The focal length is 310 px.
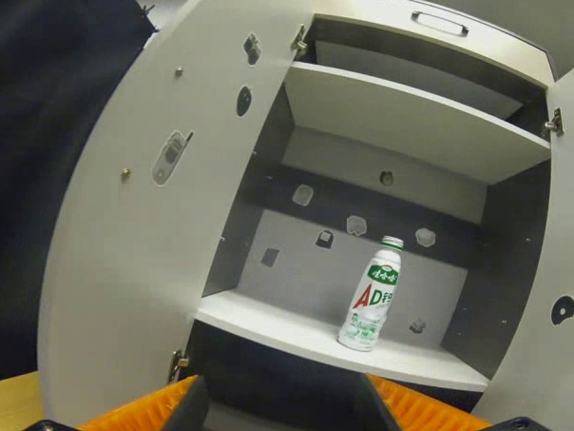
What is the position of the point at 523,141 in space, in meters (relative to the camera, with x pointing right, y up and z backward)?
(0.385, 0.145, -0.372)

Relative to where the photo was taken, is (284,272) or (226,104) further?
(284,272)

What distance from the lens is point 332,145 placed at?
0.661 meters

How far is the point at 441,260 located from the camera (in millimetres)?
576

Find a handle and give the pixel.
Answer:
(438, 25)

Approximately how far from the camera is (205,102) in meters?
0.245

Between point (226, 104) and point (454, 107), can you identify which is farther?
point (454, 107)

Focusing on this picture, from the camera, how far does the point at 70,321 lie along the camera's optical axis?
15.4 cm

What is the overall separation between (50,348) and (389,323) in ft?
1.937

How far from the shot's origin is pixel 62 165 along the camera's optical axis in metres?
0.652

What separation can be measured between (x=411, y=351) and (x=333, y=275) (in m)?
0.235

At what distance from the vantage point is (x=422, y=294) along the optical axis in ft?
1.869

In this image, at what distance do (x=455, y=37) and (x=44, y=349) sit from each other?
0.695 metres

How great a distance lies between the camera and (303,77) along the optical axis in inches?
17.75

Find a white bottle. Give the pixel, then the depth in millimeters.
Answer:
[373, 294], 405 millimeters

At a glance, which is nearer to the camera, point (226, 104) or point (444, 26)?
point (226, 104)

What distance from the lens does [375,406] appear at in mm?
102

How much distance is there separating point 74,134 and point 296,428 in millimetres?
943

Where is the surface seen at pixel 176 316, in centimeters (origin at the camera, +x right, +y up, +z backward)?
(-12.6, -12.8, -31.0)
